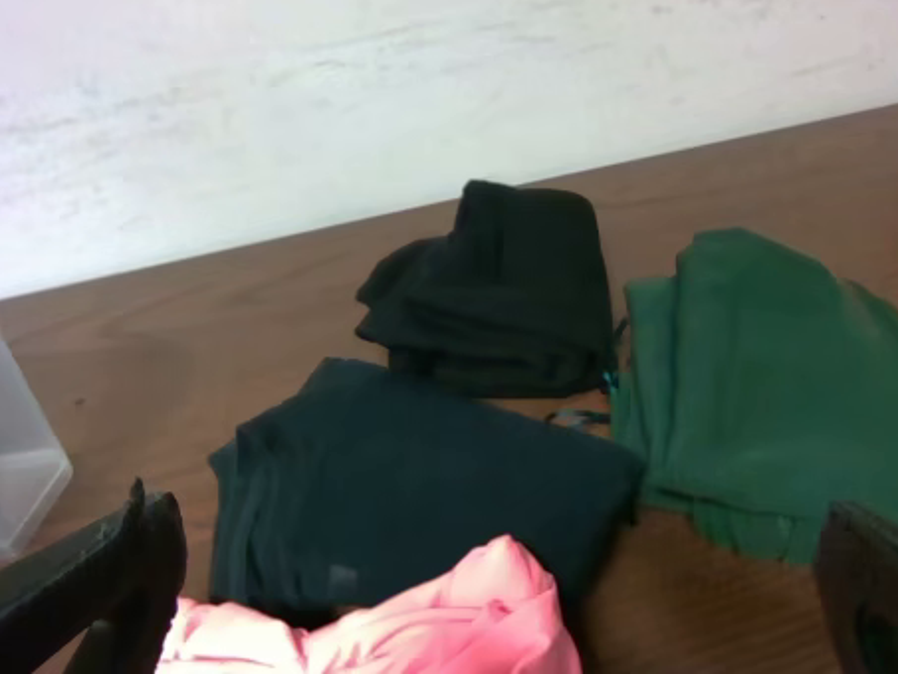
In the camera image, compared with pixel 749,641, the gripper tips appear higher.
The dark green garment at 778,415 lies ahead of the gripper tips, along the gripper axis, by 15 centimetres.
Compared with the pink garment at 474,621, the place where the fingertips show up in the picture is higher.
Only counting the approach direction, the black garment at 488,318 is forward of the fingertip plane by 24 centimetres.
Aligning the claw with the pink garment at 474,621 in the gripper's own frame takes 1 centimetre left and 10 centimetres down.
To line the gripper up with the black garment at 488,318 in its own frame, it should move 1 centimetre left and 7 centimetres down.
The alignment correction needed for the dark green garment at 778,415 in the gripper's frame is 11 centimetres right and 8 centimetres down.
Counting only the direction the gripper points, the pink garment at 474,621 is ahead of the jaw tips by 7 centimetres.
